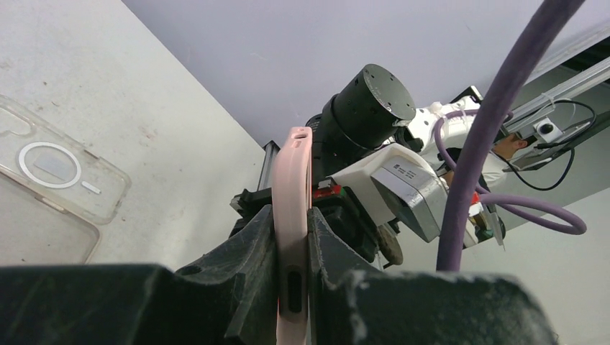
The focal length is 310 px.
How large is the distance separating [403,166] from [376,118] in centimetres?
5.8

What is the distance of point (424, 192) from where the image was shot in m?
0.17

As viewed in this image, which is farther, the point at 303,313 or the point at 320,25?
the point at 320,25

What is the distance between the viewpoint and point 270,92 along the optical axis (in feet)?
2.44

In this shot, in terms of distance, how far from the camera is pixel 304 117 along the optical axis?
2.576 ft

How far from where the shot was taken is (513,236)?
2367mm

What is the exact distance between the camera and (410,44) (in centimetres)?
70.5

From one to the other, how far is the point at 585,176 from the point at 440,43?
8.038ft

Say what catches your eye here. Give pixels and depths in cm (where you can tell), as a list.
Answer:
- pink phone case [291,180]: 10.0 cm
- clear case [50,190]

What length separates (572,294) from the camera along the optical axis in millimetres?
1975

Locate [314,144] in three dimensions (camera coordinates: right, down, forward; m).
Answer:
(0.010, -0.029, 0.284)

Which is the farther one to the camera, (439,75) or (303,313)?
(439,75)

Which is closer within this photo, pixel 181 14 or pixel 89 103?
pixel 89 103

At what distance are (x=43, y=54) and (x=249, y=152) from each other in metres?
0.39

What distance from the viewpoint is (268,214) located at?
126 mm

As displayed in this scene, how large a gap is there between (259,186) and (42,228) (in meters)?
0.40

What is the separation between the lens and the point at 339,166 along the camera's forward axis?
27.1cm

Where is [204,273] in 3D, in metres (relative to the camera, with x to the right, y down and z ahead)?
(-0.022, 0.022, 0.070)
